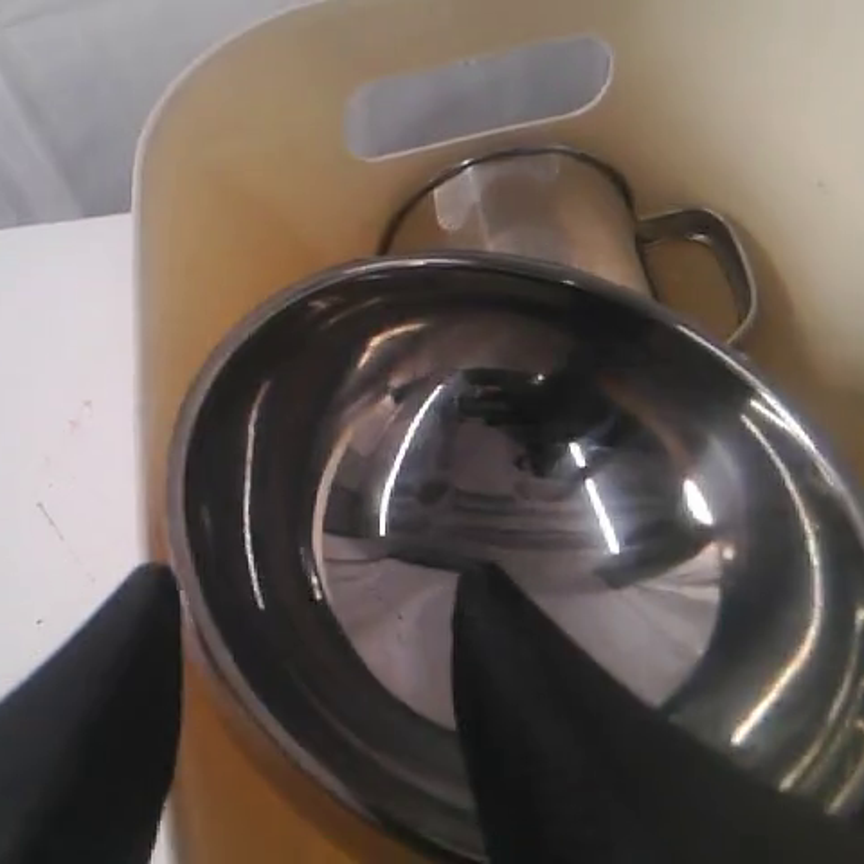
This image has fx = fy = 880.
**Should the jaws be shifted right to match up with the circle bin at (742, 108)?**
yes

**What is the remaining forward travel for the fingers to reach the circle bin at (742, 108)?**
152 mm

